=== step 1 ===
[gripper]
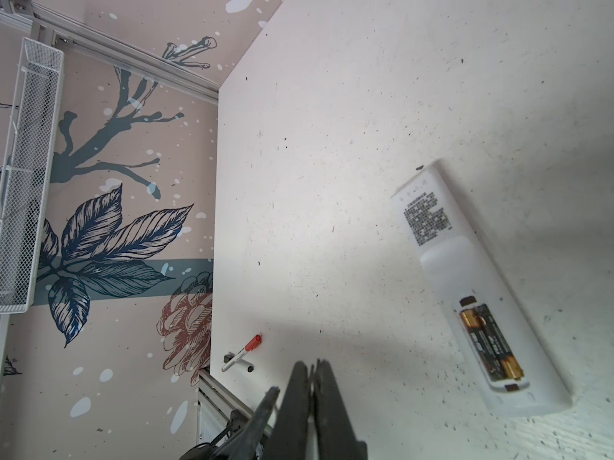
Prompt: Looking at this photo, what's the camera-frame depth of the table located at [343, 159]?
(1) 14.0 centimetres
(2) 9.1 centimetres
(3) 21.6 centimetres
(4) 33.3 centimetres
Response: 4

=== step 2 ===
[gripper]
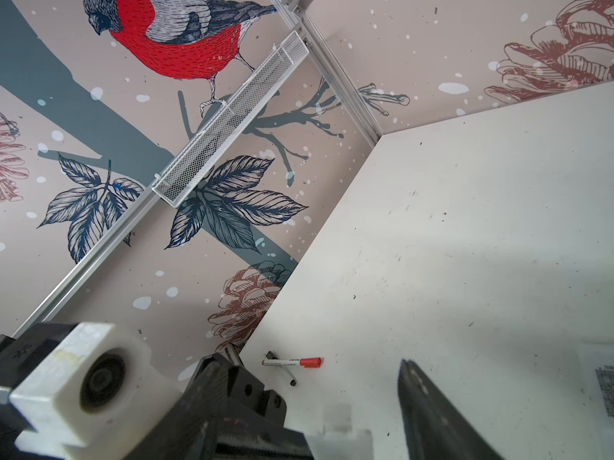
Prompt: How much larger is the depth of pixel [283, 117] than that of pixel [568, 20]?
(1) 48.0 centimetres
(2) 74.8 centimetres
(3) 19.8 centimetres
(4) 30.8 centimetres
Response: 4

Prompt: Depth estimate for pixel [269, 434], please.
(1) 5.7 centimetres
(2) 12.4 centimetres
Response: 2

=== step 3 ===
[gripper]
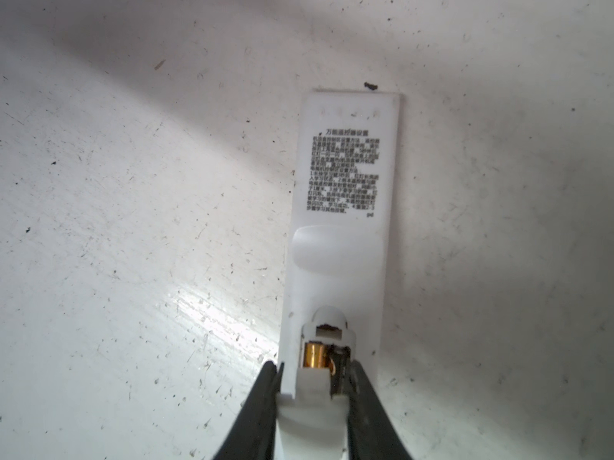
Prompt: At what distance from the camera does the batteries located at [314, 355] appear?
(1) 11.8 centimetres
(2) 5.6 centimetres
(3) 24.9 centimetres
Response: 1

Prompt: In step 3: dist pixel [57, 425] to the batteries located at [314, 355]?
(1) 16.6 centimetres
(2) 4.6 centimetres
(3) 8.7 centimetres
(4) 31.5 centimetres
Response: 1

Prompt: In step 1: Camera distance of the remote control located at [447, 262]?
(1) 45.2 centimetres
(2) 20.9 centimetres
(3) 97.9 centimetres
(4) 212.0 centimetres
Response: 2

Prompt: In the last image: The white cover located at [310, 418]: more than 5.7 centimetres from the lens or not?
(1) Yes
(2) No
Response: 1

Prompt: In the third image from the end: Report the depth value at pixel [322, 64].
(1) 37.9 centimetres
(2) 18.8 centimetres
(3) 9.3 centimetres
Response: 1

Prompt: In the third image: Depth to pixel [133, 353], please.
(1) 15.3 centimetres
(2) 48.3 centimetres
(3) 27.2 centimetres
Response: 1

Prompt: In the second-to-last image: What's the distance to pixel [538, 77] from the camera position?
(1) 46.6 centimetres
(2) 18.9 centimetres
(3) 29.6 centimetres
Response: 1

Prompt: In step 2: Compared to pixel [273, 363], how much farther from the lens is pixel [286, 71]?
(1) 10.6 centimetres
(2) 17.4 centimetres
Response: 1

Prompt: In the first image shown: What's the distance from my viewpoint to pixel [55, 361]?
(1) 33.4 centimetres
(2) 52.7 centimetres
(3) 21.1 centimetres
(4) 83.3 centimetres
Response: 2

